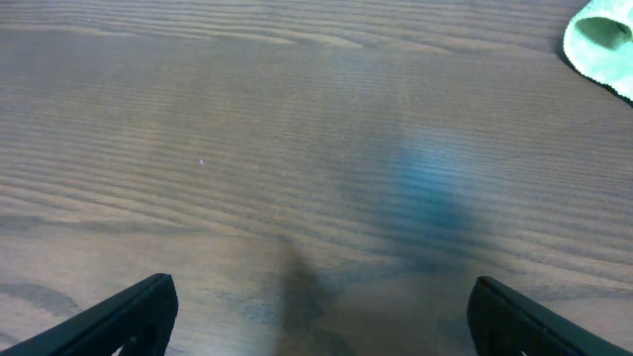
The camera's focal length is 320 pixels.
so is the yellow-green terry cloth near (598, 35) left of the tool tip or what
no
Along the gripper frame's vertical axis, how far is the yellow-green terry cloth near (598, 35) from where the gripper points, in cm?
6.3 centimeters up
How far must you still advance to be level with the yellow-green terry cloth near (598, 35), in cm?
19.7 centimeters
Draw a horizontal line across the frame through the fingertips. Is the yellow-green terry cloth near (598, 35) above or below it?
above
